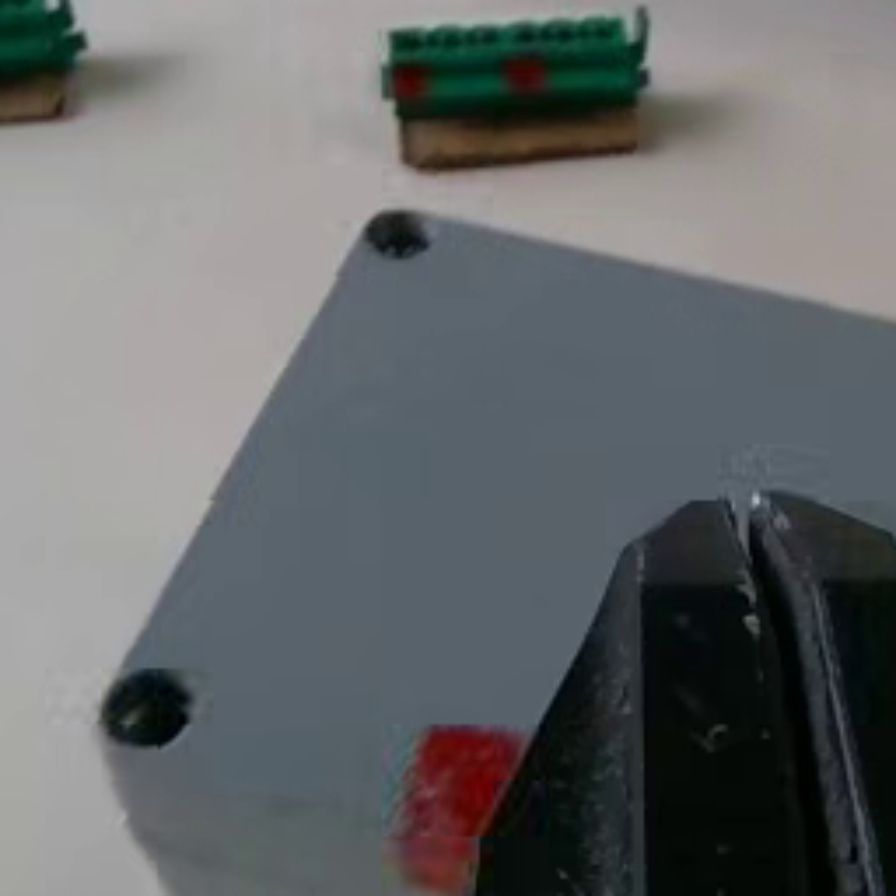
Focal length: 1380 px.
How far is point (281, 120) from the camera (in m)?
0.261
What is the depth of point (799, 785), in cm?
6.7
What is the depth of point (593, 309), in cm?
15.7
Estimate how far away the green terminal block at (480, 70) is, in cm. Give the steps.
True size ≈ 4.8 cm
Opposite edges: (381, 79), (643, 57)
Size in the image = √((643 − 381)² + (79 − 57)²) = 263 px
Distance from the camera = focal length × true size ÷ size in the image = 1380 × 4.8 ÷ 263 = 25.2 cm
